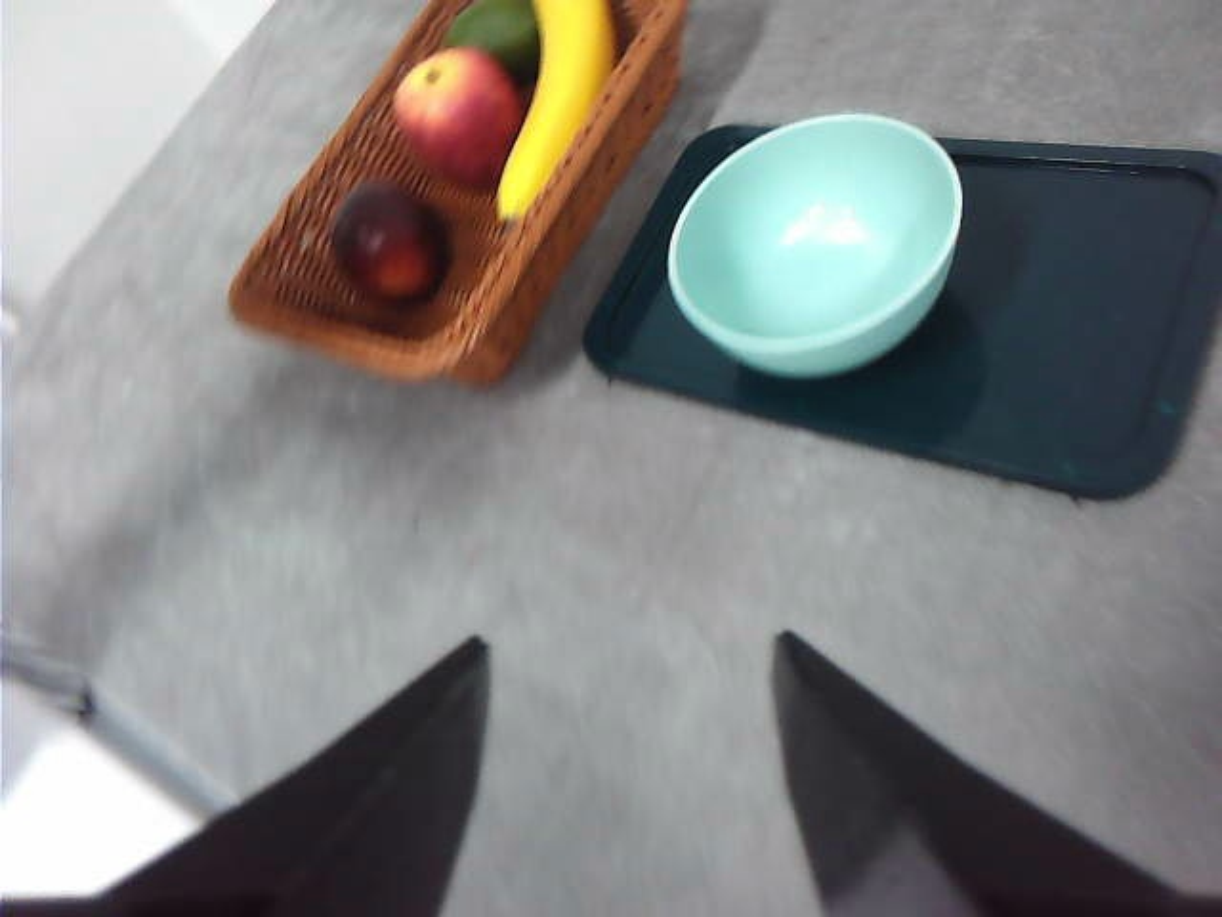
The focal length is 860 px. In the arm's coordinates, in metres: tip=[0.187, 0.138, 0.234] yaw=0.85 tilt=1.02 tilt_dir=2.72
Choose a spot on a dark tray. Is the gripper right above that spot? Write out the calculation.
Dark tray: pixel (1051, 371)
Spot straight below the gripper: (901, 872)
Error right in the picture ~ 0.088 m
Error up in the picture ~ 0.174 m
Picture right, in the arm's axes = (cos(yaw), sin(yaw)) = (cos(0.85), sin(0.85)) = (0.660, 0.751)
Picture up, in the arm's axes = (-sin(yaw), cos(yaw)) = (-0.751, 0.660)
Move = error right * picture right + error up * picture up = 0.088 * (0.660, 0.751) + 0.174 * (-0.751, 0.660) = (-0.073, 0.181) m
Target = tip + move = (0.187, 0.138) + (-0.073, 0.181) = (0.114, 0.319) m
Length of the move = sqrt((-0.073)**2 + 0.181**2) = 0.195 m
Lined up (within 0.02 m)? 0.195 >= 0.02, so no
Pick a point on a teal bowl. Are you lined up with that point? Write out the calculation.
Teal bowl: pixel (812, 247)
Spot straight below the gripper: (901, 872)
Error right in the picture ~ 0.006 m (measured parallel to the ground, though from here the point appears left of the landing spot)
Error up in the picture ~ 0.265 m
Picture right, in the arm's axes = (cos(yaw), sin(yaw)) = (cos(0.85), sin(0.85)) = (0.660, 0.751)
Picture up, in the arm's axes = (-sin(yaw), cos(yaw)) = (-0.751, 0.660)
Move = error right * picture right + error up * picture up = 0.006 * (0.660, 0.751) + 0.265 * (-0.751, 0.660) = (-0.195, 0.179) m
Target = tip + move = (0.187, 0.138) + (-0.195, 0.179) = (-0.008, 0.317) m
Length of the move = sqrt((-0.195)**2 + 0.179**2) = 0.265 m
Lined up (within 0.02 m)? 0.265 >= 0.02, so no
